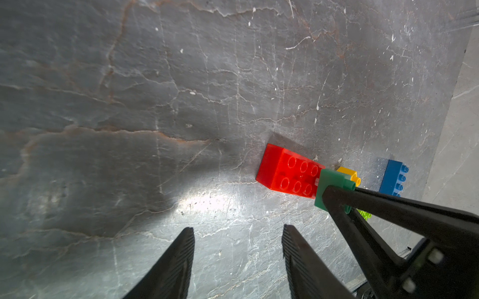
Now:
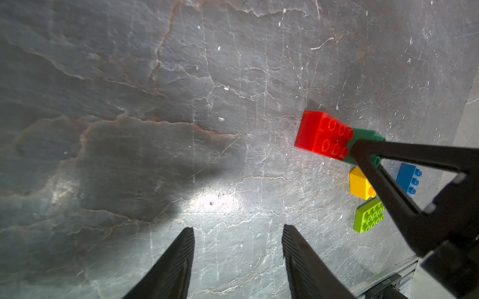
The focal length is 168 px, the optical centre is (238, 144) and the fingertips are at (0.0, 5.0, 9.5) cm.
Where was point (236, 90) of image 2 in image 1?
[204, 94]
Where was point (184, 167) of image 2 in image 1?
[149, 178]
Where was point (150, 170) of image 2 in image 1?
[109, 183]
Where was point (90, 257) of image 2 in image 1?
[43, 280]
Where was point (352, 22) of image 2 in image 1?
[329, 20]
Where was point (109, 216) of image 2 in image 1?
[63, 235]
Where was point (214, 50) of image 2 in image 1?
[176, 53]
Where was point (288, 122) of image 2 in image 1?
[265, 125]
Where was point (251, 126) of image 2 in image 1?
[223, 131]
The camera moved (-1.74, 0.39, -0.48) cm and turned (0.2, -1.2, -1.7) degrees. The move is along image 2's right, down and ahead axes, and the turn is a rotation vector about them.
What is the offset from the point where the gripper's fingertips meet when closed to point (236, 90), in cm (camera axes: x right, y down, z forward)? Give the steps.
Same point in image 1: (204, 94)
Lens distortion: small
With the camera's turn undone = (204, 94) rotated by (-0.2, 1.2, 1.7) degrees = (209, 94)
Disparity in x = 209 - 236 = -27 px
Pixels from centre = 209 - 238 = -29 px
Depth = (focal length * move right - pixels from centre * move ahead) / disparity = (168 * (-1.74) - (-29) * (-0.48)) / (-27) = (-292.32 - 13.92) / (-27) = -306.24 / (-27) = 11.3 cm
Right of the camera ~ -0.1 cm
Down from the camera ~ -3.4 cm
Offset = (right, down, depth) - fingertips = (-0.1, -3.4, 11.3) - (0.0, 5.0, 9.5) = (-0.1, -8.4, 1.8) cm
Between the fingers? no
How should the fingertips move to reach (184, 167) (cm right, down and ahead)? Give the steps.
Same point in image 1: (149, 178)
Lens distortion: small
With the camera's turn undone = (149, 178) rotated by (-0.2, 1.2, 1.7) degrees = (152, 176)
Disparity in x = 152 - 184 = -32 px
Pixels from centre = 152 - 238 = -86 px
Depth = (focal length * move right - pixels from centre * move ahead) / disparity = (168 * (-1.74) - (-86) * (-0.48)) / (-32) = (-292.32 - 41.28) / (-32) = -333.6 / (-32) = 10.4 cm
Right of the camera = (x - centre x) * depth / focal length = (184 - 238) * 10.4 / 168 = -3.3 cm
Down from the camera = (y - centre y) * depth / focal length = (167 - 144) * 10.4 / 168 = 1.4 cm
Offset = (right, down, depth) - fingertips = (-3.3, 1.4, 10.4) - (0.0, 5.0, 9.5) = (-3.3, -3.6, 0.9) cm
Between the fingers? no
